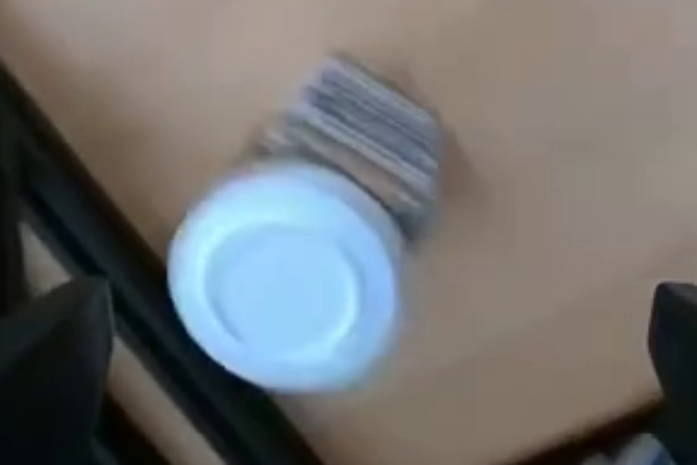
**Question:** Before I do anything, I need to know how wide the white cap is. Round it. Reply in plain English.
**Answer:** Edge to edge, the white cap spans 4 cm.

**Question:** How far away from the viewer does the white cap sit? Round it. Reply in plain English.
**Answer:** The distance from the camera to the white cap comes out to 15 cm.

